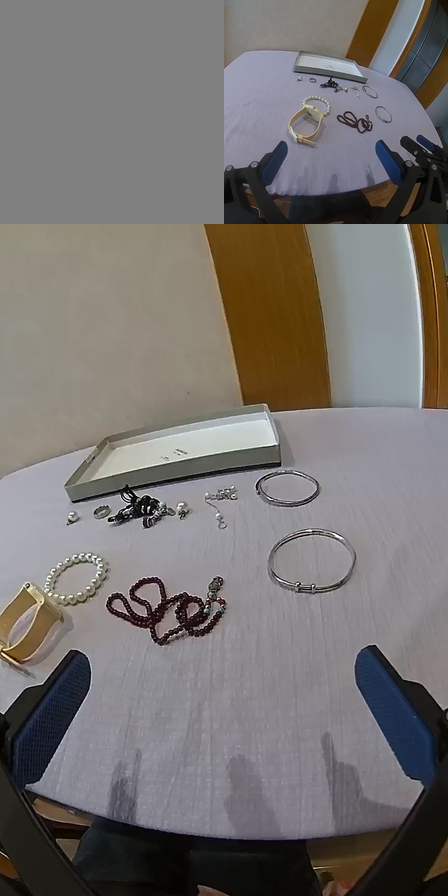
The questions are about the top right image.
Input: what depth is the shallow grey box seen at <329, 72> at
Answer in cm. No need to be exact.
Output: 36 cm or so.
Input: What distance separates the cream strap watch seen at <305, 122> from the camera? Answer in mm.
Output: 223 mm from the camera.
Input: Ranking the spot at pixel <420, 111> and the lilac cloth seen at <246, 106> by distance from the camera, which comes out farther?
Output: The farther one is the spot at pixel <420, 111>.
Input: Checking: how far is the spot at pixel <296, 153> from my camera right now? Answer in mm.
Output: Estimated at 173 mm.
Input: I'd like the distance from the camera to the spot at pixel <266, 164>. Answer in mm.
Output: I'd estimate 62 mm.
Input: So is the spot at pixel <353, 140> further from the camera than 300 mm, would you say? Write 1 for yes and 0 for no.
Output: 0
